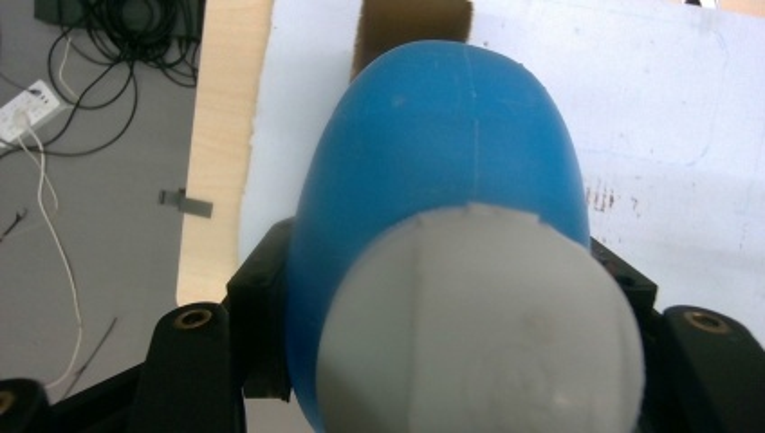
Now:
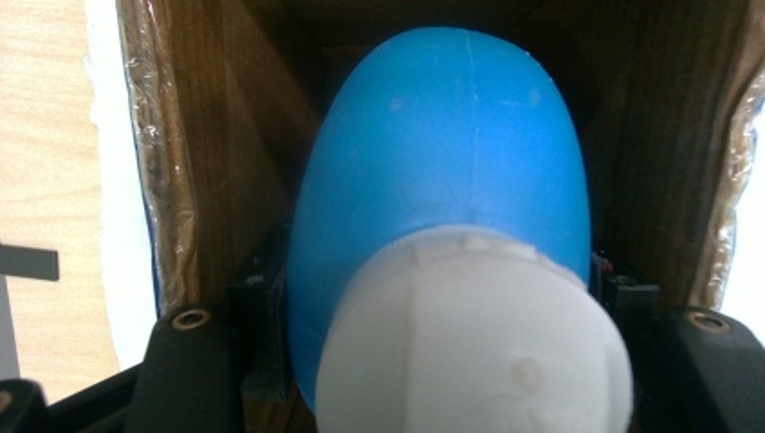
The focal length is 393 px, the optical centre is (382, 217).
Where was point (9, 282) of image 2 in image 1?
[185, 217]
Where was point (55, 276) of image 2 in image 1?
[209, 217]
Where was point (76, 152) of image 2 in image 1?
[234, 156]
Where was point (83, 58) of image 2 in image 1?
[247, 115]
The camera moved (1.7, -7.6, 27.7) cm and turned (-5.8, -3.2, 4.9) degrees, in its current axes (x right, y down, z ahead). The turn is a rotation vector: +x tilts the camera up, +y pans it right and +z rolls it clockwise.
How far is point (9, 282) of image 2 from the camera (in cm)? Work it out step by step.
In image 1: (185, 217)
Lens distortion: small
Corrected for the turn = (185, 217) rotated by (5.8, 3.2, -4.9) degrees = (210, 193)
Shift in x = 210 − 9 = 201 px
Pixels from centre = 210 − 382 = -172 px
Depth = (focal length × move right − pixels from centre × move ahead) ÷ shift = (393 × 1.7 − (-172) × 27.7) ÷ 201 = (668.1 − (-4764.4)) ÷ 201 = 5432.5 ÷ 201 = 27.0 cm
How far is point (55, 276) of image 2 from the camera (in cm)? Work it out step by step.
In image 1: (209, 217)
Lens distortion: small
Corrected for the turn = (209, 217) rotated by (5.8, 3.2, -4.9) degrees = (233, 191)
Shift in x = 233 − 55 = 178 px
Pixels from centre = 233 − 382 = -149 px
Depth = (focal length × move right − pixels from centre × move ahead) ÷ shift = (393 × 1.7 − (-149) × 27.7) ÷ 178 = (668.1 − (-4127.3)) ÷ 178 = 4795.4 ÷ 178 = 26.9 cm
